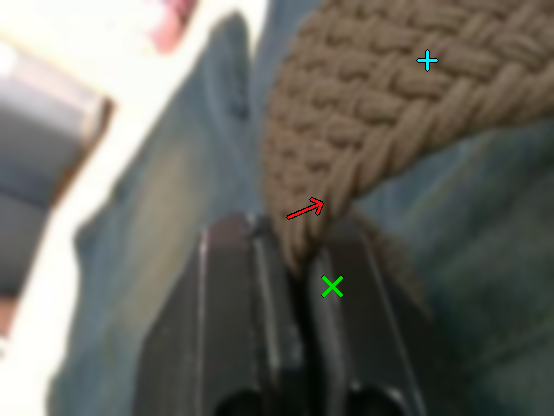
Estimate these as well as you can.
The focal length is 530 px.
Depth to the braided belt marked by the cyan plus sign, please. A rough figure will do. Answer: 7 cm
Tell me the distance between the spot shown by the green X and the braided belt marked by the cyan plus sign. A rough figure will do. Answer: 3 cm
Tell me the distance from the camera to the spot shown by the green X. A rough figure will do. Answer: 7 cm
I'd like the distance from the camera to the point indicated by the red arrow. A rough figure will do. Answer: 7 cm
